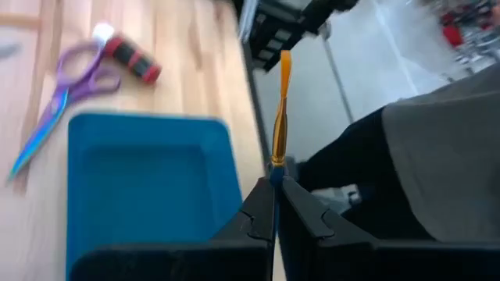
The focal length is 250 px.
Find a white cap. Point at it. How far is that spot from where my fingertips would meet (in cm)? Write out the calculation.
Where the fingertips would meet: at (275, 187), depth ~ 11.0 cm
White cap: at (103, 32), depth ~ 35.7 cm
Forward = object depth - fingertip depth = 35.7 - 11.0 = 24.7 cm
Right of the fingertips ~ -22.2 cm
Down from the fingertips ~ -17.7 cm
Total distance = sqrt(forward**2 + right**2 + down**2) = sqrt(24.7**2 + (-22.2)**2 + (-17.7)**2) = 37.6 cm
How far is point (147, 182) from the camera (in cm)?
33.4
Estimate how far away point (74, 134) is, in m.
0.270
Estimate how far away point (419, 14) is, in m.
5.024
